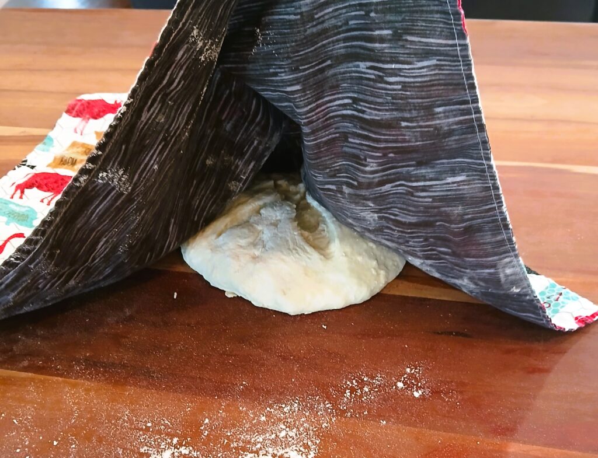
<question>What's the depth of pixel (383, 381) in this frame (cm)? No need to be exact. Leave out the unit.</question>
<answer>63</answer>
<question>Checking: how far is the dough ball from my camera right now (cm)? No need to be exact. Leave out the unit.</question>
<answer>68</answer>
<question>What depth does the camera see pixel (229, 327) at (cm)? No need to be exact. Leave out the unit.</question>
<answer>67</answer>
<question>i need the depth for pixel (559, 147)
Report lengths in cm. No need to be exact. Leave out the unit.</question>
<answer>84</answer>
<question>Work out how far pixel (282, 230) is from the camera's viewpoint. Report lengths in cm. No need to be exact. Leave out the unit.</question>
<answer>69</answer>
